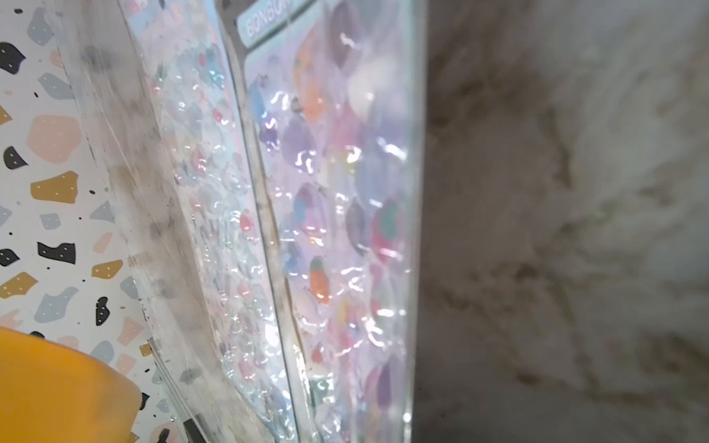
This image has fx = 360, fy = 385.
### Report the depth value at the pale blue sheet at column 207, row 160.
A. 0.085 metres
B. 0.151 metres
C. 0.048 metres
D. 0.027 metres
B

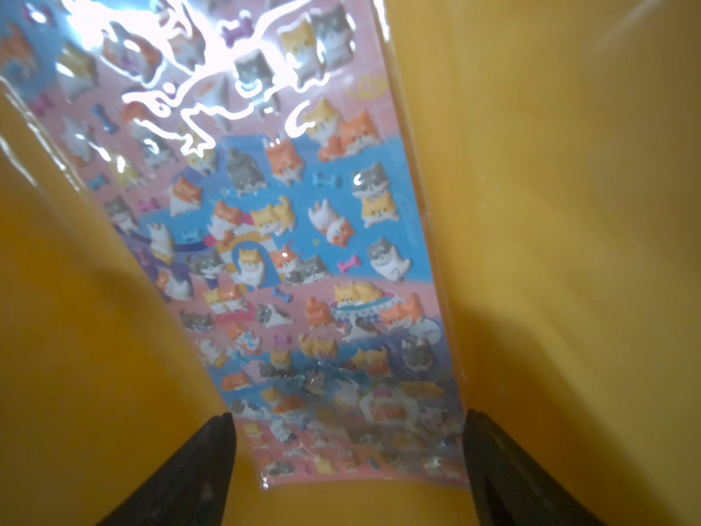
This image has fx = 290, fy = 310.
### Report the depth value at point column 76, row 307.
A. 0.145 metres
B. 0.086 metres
B

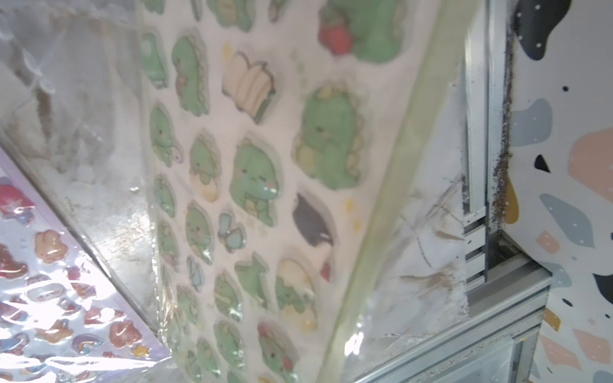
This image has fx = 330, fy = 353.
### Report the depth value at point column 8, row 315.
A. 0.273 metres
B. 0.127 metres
B

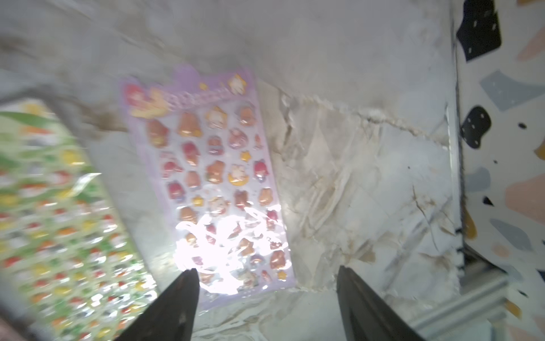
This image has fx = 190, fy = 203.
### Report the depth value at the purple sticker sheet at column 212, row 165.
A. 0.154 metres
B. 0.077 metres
A

